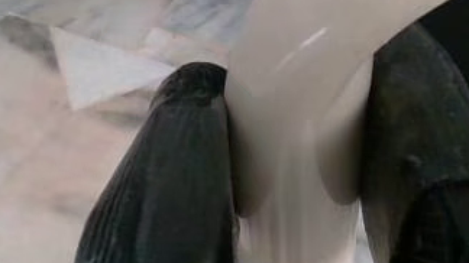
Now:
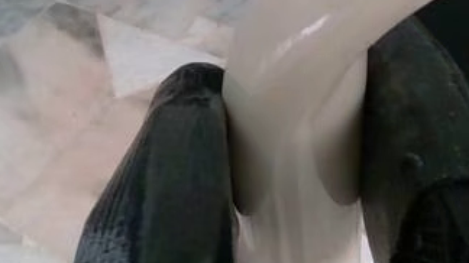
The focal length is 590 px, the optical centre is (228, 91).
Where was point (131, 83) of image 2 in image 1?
[87, 94]
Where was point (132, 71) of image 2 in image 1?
[88, 83]
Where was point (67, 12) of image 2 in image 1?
[18, 25]
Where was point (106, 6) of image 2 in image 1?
[59, 18]
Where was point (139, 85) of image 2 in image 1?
[96, 97]
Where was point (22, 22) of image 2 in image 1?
out of view
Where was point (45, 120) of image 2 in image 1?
out of view
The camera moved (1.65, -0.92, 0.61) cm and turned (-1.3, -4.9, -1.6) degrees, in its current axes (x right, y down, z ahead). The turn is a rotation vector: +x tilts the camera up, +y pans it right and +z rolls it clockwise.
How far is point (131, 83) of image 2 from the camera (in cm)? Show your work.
Match in image 1: (87, 94)
Lens distortion: small
Corrected for the turn = (87, 94) rotated by (1.3, 4.9, 1.6) degrees = (140, 77)
Shift in x = 140 - 131 = 9 px, too small to triangulate
Depth ≈ 115.1 cm
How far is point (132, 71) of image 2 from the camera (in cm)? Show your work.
Match in image 1: (88, 83)
Lens distortion: small
Corrected for the turn = (88, 83) rotated by (1.3, 4.9, 1.6) degrees = (141, 67)
Shift in x = 141 - 132 = 9 px, too small to triangulate
Depth ≈ 117.3 cm
